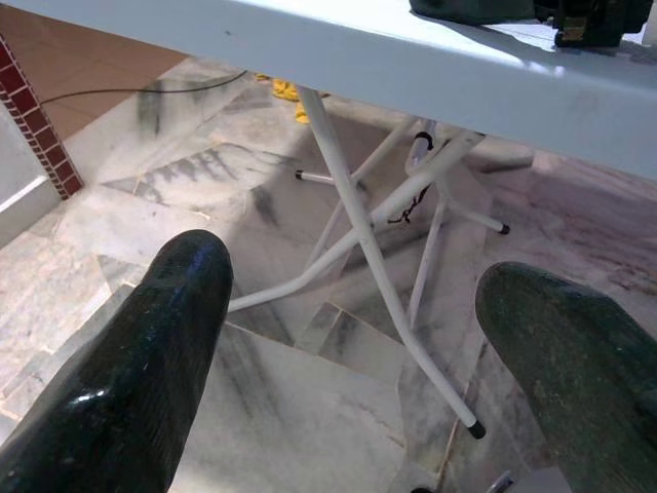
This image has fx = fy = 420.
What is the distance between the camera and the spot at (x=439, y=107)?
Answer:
21.8 cm
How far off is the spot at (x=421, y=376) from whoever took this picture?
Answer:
87.0 cm
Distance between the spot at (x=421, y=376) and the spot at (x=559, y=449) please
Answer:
84.3 cm
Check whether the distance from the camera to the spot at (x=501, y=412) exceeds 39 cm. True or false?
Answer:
true
